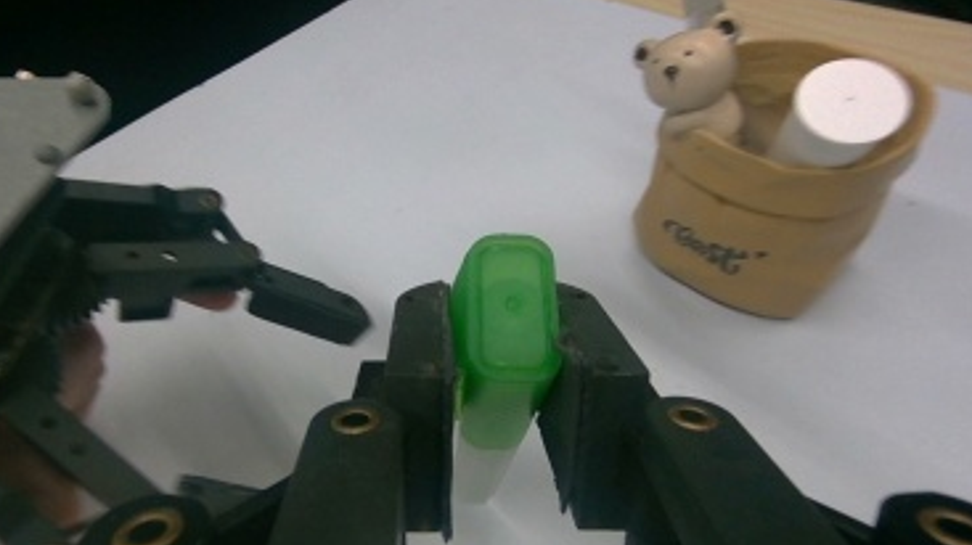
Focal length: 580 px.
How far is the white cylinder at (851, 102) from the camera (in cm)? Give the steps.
True span: about 2.9 cm
Opposite edges: (829, 164), (868, 60)
Span in the image = sqrt((868 - 829)^2 + (164 - 60)^2) = 111 px
Distance = focal length * true span / span in the image = 580 * 2.9 / 111 = 15.2 cm
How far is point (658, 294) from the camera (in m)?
0.245
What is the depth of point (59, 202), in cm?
16.2
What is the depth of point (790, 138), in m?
0.167
